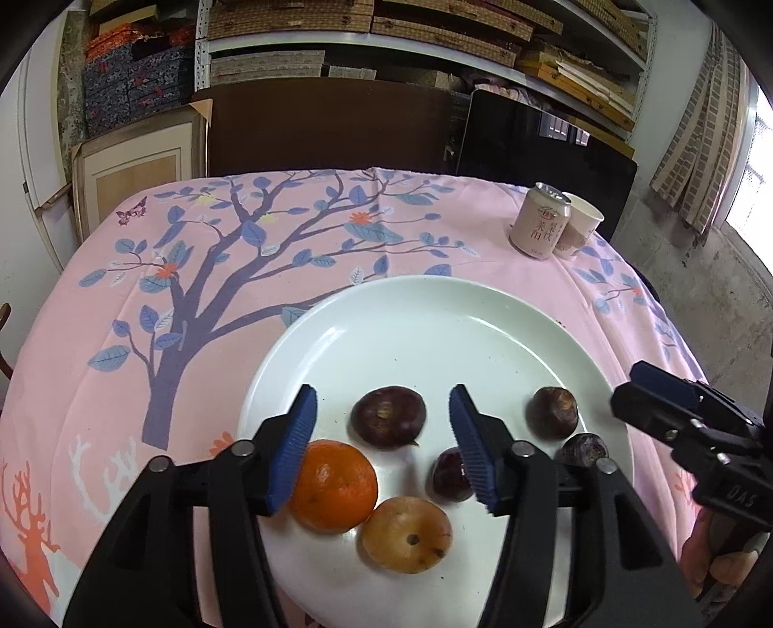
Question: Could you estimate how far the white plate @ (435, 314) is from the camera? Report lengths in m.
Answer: ~0.228 meters.

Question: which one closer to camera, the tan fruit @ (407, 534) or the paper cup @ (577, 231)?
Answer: The tan fruit.

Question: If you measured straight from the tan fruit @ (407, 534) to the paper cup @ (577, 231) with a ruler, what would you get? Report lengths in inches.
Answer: ~16.0 inches.

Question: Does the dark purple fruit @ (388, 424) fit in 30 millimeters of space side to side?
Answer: No.

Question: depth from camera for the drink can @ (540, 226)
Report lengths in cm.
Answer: ~32.3 centimeters.

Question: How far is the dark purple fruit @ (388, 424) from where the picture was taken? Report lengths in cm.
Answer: ~15.1 centimeters.

